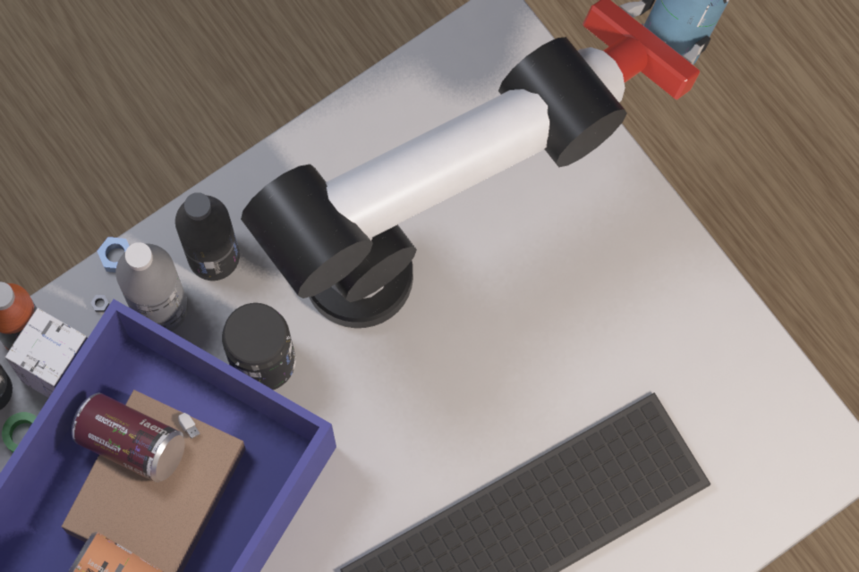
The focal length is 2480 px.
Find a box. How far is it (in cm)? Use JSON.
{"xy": [163, 506], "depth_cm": 291.7}
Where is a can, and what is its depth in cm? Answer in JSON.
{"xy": [128, 437], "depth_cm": 288.4}
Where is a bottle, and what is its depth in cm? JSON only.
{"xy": [152, 284], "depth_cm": 286.5}
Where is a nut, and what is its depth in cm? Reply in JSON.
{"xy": [96, 300], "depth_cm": 303.1}
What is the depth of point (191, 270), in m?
3.045
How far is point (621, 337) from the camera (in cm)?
301.8
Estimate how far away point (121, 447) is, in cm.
288.7
